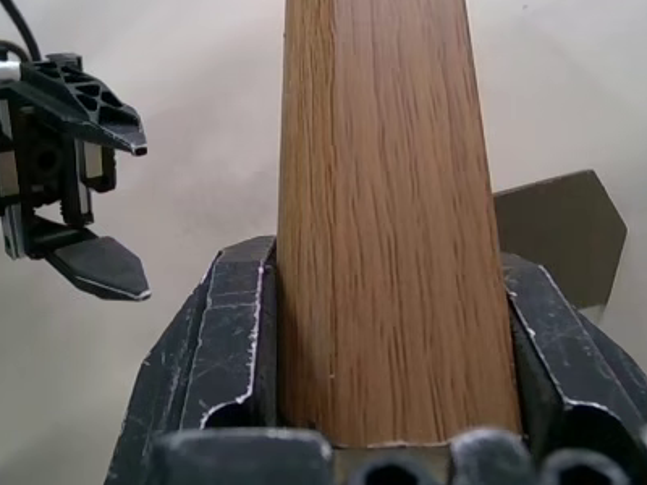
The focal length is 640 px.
Is the camera more than 50 cm away from the surface at (539, 34)?
[A] No
[B] Yes
=> A
How far away from the viewer does the surface at (615, 371) sit?
[A] 6.5 cm
[B] 1.4 cm
[C] 14.1 cm
[D] 3.0 cm
=> A
Not the pixel distance, the real one: how far is the surface at (316, 253) from the surface at (167, 359)?
[A] 2.2 cm
[B] 3.6 cm
=> A
